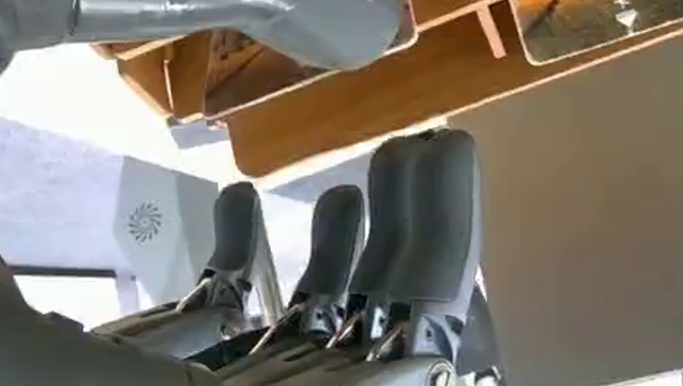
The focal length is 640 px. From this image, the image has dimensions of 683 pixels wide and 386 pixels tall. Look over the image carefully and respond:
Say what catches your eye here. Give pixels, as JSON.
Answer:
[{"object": "box", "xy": [335, 104]}]

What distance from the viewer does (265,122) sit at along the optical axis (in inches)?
8.18

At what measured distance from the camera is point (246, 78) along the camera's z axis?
0.150 metres

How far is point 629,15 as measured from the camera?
151 mm

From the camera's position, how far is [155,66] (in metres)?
0.175

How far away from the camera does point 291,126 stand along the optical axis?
0.670 ft
